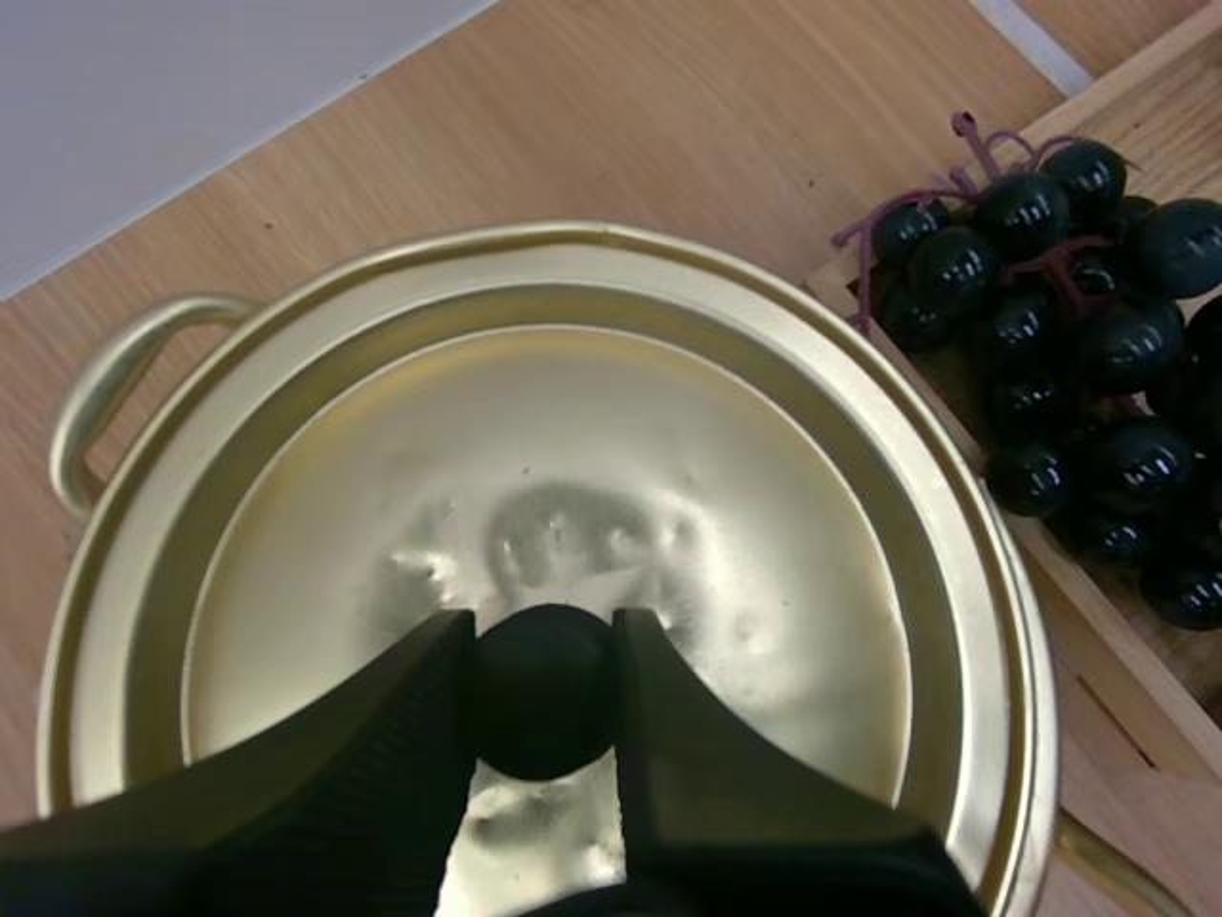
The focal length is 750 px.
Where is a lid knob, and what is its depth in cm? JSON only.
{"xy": [547, 719], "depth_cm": 11.4}
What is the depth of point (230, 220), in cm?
23.3
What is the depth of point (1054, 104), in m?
0.241
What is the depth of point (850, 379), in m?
0.140
